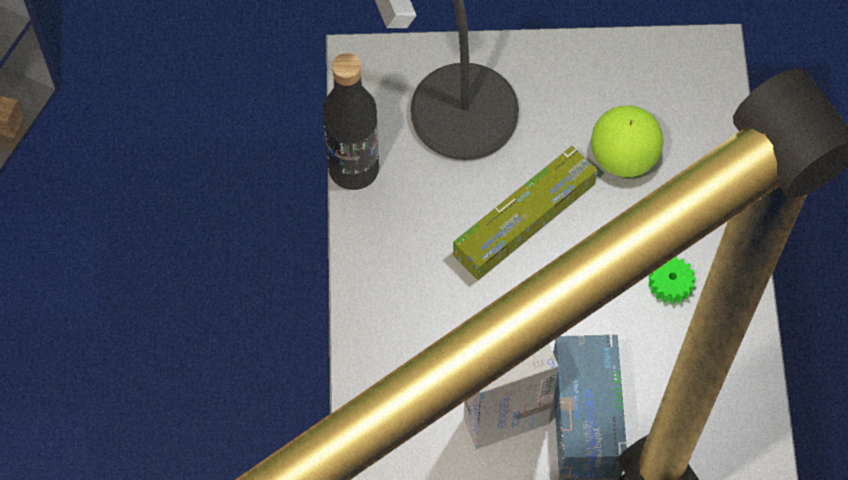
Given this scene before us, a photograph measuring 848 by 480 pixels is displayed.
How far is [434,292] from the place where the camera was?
6.895 feet

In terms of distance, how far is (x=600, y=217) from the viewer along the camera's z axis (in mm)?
2143

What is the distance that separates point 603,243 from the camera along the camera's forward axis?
49.34 inches

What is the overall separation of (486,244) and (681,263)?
0.222 m

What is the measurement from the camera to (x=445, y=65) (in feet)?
7.269

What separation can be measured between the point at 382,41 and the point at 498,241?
1.049ft

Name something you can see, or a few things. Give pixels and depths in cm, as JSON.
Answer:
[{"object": "box", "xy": [524, 212], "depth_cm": 210.3}]

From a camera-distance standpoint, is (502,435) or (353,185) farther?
(353,185)

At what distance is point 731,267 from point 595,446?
57.9 cm

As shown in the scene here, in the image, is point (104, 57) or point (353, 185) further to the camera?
point (104, 57)

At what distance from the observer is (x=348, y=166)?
210.5 cm

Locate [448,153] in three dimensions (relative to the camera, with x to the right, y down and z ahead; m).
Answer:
(0.029, -0.101, 2.164)

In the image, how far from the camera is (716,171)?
1242 mm

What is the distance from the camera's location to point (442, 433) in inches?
79.84

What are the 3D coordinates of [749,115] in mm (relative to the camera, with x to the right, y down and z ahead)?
(219, -84, 1245)

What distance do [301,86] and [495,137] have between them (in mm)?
946

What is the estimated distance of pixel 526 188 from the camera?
2.116 metres

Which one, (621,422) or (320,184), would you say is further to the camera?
(320,184)
